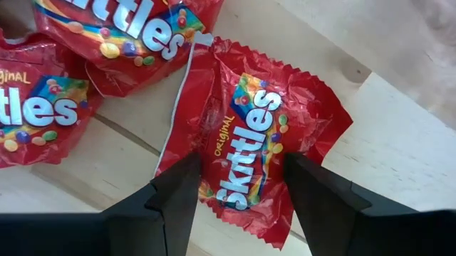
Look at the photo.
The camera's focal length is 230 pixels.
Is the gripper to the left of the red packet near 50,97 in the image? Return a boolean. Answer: False
